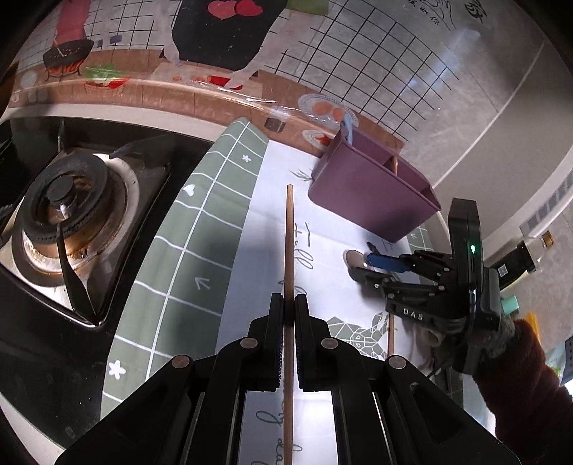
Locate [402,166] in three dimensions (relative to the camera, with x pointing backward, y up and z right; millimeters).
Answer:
(-309, 124, 187)

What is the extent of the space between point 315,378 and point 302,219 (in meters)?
0.229

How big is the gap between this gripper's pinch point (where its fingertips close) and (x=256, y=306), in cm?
7.5

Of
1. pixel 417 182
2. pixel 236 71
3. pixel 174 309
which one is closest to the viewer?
pixel 174 309

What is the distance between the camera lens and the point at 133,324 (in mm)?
125

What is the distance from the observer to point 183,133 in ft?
0.937

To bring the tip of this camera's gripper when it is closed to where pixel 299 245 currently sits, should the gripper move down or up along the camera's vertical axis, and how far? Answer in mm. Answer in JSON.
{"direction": "up", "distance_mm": 30}

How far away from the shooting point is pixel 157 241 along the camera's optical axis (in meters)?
0.170

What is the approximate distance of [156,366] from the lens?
0.396 ft

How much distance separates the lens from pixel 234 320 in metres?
0.178

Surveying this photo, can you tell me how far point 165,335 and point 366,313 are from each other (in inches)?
8.45

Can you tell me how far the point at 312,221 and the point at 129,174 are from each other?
9.38 inches

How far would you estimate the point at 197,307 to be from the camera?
16.6 centimetres

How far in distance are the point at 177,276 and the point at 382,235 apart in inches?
11.95

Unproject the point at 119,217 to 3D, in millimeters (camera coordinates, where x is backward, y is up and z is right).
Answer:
(-170, 24, -166)

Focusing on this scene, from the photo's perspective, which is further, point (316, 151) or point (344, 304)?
point (316, 151)

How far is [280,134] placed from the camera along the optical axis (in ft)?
1.170

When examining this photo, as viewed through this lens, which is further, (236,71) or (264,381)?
(236,71)

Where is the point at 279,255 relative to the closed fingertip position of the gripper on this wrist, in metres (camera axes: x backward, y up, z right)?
(-0.106, 0.020, -0.009)

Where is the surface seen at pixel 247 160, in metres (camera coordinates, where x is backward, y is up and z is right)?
(-0.292, 0.115, -0.057)

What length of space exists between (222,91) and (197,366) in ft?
1.262

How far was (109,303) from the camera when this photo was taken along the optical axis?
12.8cm

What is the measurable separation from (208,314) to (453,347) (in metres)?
0.269

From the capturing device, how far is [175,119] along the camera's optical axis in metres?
0.298

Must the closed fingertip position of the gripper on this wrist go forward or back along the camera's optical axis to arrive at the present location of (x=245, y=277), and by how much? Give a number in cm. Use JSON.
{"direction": "forward", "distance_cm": 7.5}

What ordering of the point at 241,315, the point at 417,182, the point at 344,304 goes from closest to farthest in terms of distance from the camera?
the point at 241,315
the point at 344,304
the point at 417,182
